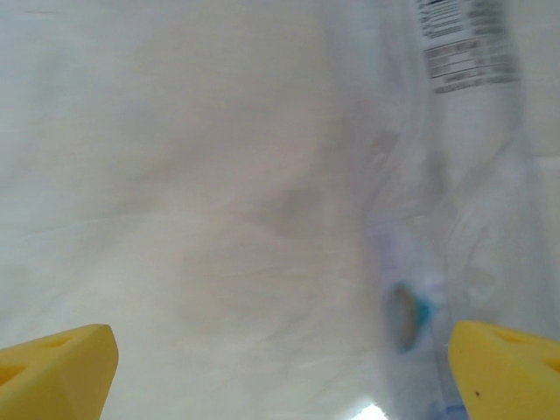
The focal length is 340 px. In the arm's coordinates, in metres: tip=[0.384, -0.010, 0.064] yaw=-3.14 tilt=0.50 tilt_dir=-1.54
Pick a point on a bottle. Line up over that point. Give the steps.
Bottle: pixel (438, 146)
Where the gripper would land: (282, 299)
Offset right in the picture ≈ 0.066 m
Offset up in the picture ≈ 0.063 m
Picture right, in the arm's axes = (cos(yaw), sin(yaw)) = (cos(-3.14), sin(-3.14)) = (-1.000, -0.002)
Picture up, in the arm's axes = (-sin(yaw), cos(yaw)) = (0.002, -1.000)
Move = offset right * picture right + offset up * picture up = 0.066 * (-1.000, -0.002) + 0.063 * (0.002, -1.000) = (-0.066, -0.063) m
Goal = tip + move = (0.384, -0.010) + (-0.066, -0.063) = (0.318, -0.073) m
Distance to move = sqrt((-0.066)^2 + (-0.063)^2) = 0.091 m
Lined up already (within 0.02 m)? 0.091 >= 0.02, so no
